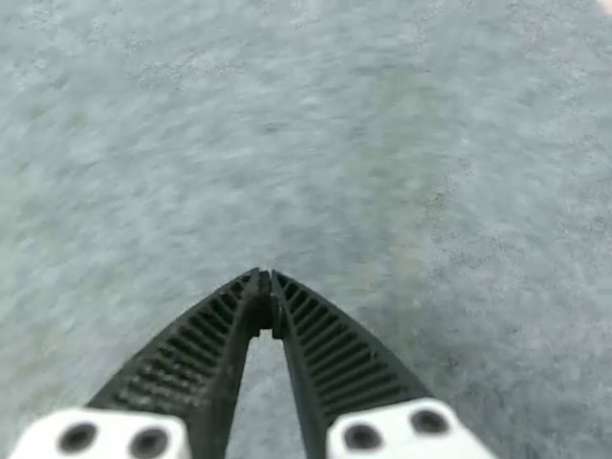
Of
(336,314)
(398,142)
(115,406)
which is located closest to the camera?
(115,406)

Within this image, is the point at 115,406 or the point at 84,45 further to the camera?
the point at 84,45

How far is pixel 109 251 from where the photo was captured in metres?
0.181

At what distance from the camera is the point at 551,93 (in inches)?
8.32

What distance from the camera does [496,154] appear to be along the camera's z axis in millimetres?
201

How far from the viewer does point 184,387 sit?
87 mm

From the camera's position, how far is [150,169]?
195mm

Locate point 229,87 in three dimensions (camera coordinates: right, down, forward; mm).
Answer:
(-35, -66, 211)

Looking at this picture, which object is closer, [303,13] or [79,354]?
[79,354]

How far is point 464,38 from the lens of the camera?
0.223m

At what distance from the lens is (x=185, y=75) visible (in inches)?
8.37

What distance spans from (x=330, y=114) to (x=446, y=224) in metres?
0.075

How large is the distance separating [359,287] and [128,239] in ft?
0.323

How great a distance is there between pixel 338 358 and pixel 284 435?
80mm

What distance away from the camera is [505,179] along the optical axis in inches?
7.74

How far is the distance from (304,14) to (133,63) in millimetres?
91

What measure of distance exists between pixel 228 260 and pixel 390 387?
108 millimetres

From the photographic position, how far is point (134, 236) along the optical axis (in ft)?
0.601

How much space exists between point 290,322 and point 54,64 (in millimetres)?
187

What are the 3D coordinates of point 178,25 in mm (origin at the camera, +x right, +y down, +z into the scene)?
(-63, -101, 223)

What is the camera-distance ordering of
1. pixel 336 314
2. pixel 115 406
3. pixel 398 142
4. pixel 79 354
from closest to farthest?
pixel 115 406, pixel 336 314, pixel 79 354, pixel 398 142

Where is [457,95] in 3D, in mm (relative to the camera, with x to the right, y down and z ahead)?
(76, -63, 212)

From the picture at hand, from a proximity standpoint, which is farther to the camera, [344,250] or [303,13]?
[303,13]
